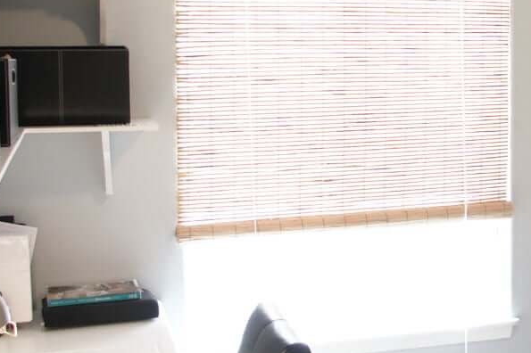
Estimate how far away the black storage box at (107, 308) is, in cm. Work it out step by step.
Edge pixels: (41, 315), (158, 304)
Actual size ≈ 33.5 cm
Apparent size = √((158 - 41)² + (315 - 304)²) = 118 px
Focal length ≈ 910 px
Distance from the camera = focal length · actual size / apparent size = 910 · 33.5 / 118 = 258.3 cm
